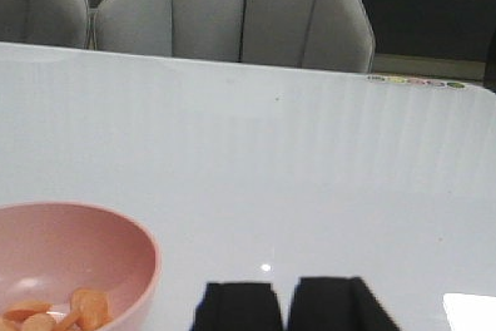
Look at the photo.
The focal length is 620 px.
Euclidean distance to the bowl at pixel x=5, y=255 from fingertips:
11.5in
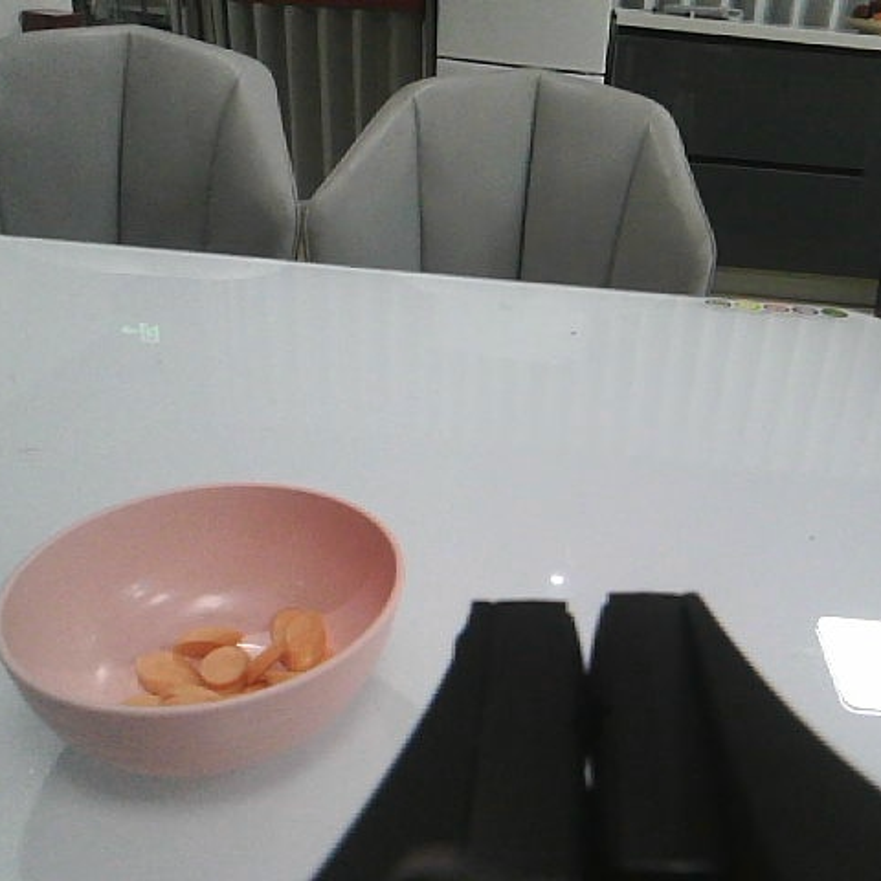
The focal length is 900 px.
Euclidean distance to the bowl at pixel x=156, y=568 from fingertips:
11.5in
